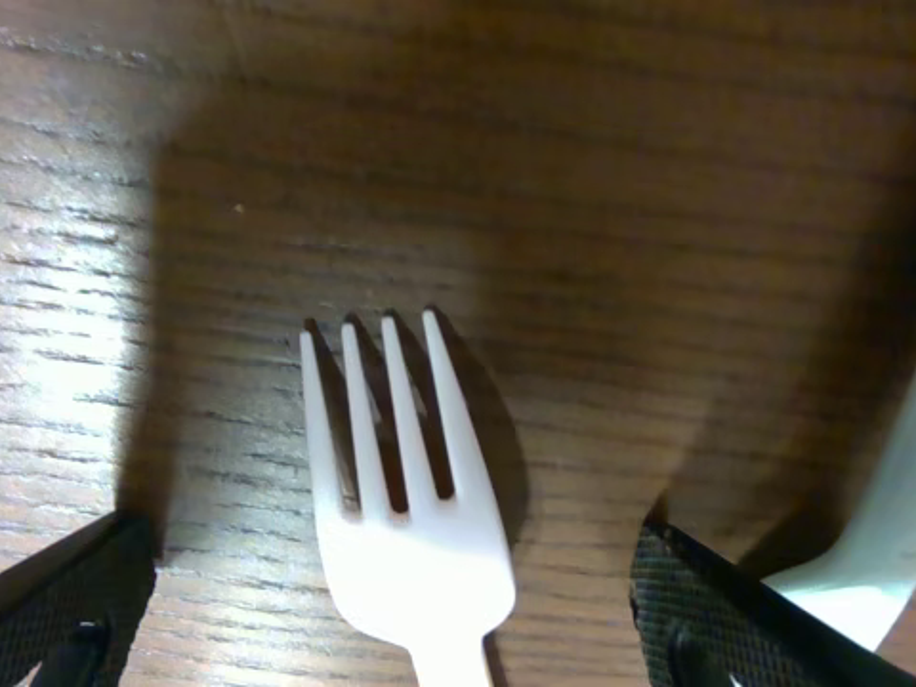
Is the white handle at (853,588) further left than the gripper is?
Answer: nope
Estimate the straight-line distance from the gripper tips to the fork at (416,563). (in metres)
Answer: 0.015 metres
